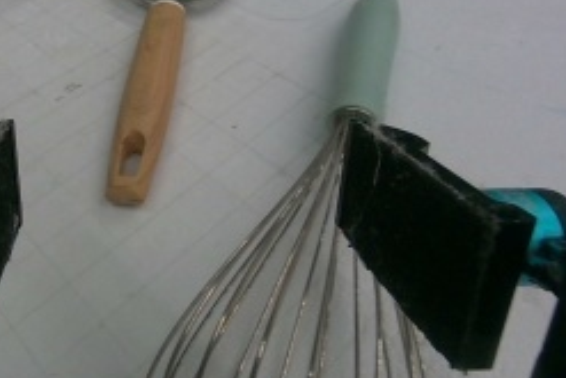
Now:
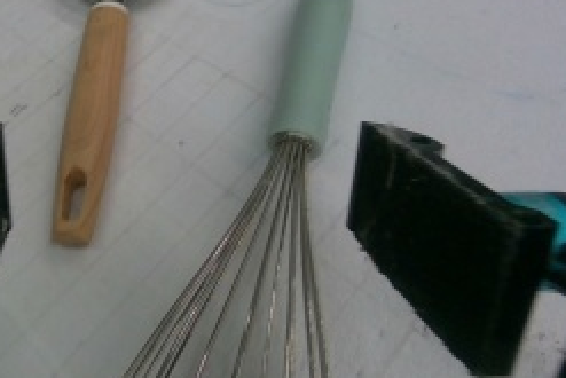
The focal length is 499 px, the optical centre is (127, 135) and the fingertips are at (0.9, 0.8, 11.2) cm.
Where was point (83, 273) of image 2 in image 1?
[135, 231]
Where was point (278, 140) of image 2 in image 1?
[337, 118]
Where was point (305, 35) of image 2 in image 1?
[359, 37]
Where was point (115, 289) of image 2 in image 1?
[167, 248]
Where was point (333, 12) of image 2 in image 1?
[384, 21]
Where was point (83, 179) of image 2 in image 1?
[141, 143]
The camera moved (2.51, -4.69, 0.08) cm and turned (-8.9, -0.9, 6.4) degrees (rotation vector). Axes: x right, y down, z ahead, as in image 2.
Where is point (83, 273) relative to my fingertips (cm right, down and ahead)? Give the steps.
Match in image 1: (135, 231)
Lens distortion: small
With the camera's turn undone = (135, 231) rotated by (8.9, 0.9, -6.4) degrees = (149, 151)
Parallax in y = 151 - 273 = -122 px
Pixels from centre = 151 - 135 = 16 px
Depth = (focal length * move down - pixels from centre * move ahead) / parallax = (499 * (-4.69) - 16 * 0.08) / (-122) = (-2340.31 - 1.28) / (-122) = -2341.59 / (-122) = 19.2 cm
Right of the camera = (x - centre x) * depth / focal length = (83 - 127) * 19.2 / 499 = -1.7 cm
Down from the camera = (y - centre y) * depth / focal length = (273 - 135) * 19.2 / 499 = 5.3 cm
From the fingertips = (right, down, depth) - fingertips = (-1.7, 5.3, 19.2) - (0.9, 0.8, 11.2) = (-2.6, 4.5, 8.0) cm
Would the fingertips close on that exact spot? no
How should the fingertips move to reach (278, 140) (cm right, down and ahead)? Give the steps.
Match in image 1: (337, 118)
Lens distortion: small
With the camera's turn undone = (337, 118) rotated by (8.9, 0.9, -6.4) degrees = (343, 14)
Parallax in y = 14 - 140 = -126 px
Pixels from centre = 14 - 135 = -121 px
Depth = (focal length * move down - pixels from centre * move ahead) / parallax = (499 * (-4.69) - (-121) * 0.08) / (-126) = (-2340.31 - (-9.68)) / (-126) = -2330.63 / (-126) = 18.5 cm
Right of the camera = (x - centre x) * depth / focal length = (278 - 127) * 18.5 / 499 = 5.6 cm
Down from the camera = (y - centre y) * depth / focal length = (140 - 135) * 18.5 / 499 = 0.2 cm
From the fingertips = (right, down, depth) - fingertips = (5.6, 0.2, 18.5) - (0.9, 0.8, 11.2) = (4.7, -0.6, 7.3) cm
Would the fingertips close on that exact spot? no
